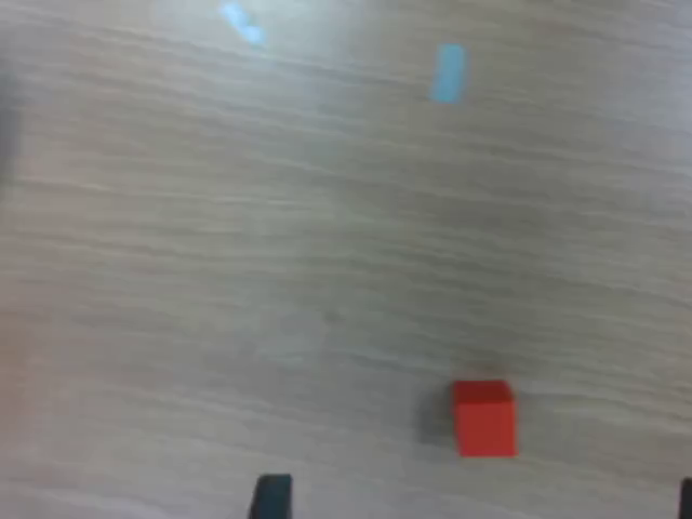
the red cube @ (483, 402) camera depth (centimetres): 29
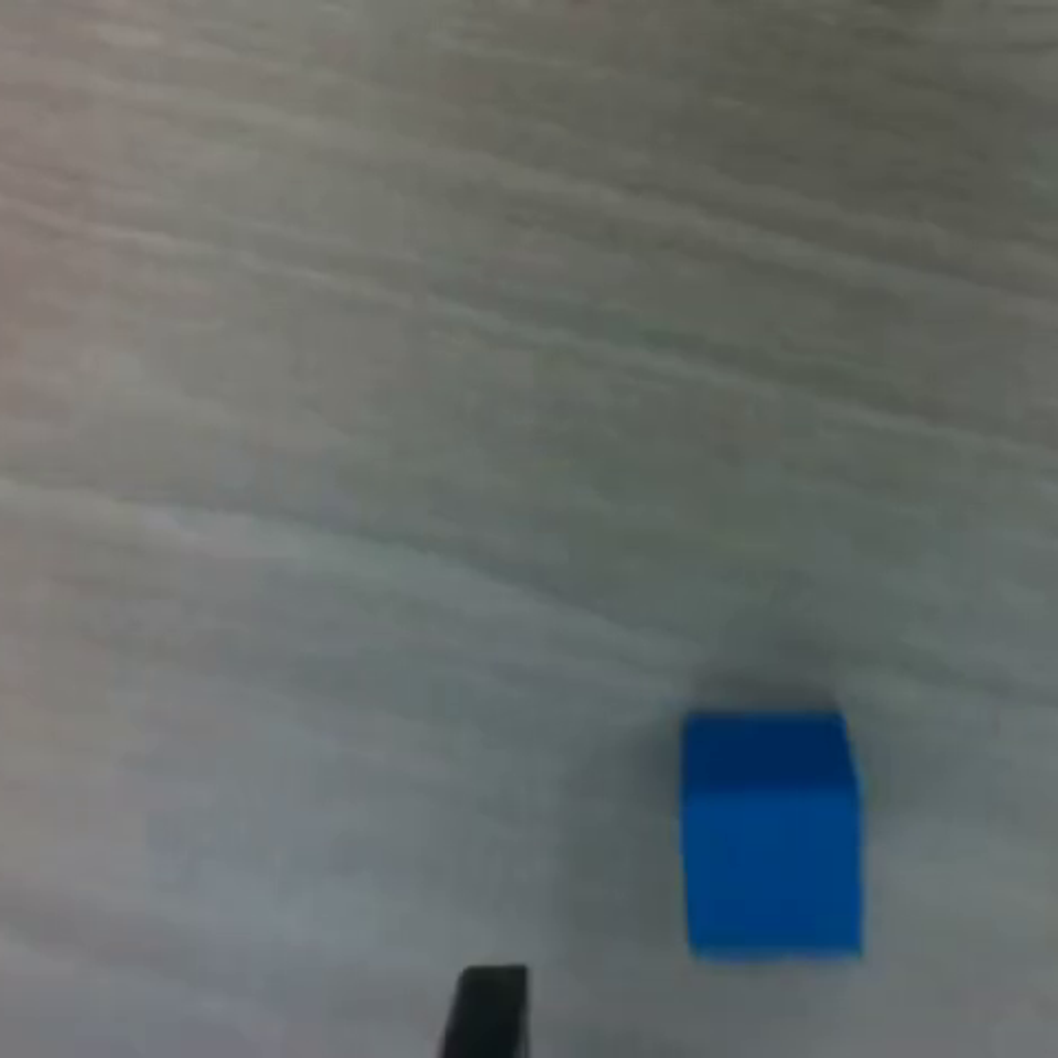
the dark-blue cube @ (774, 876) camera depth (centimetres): 19
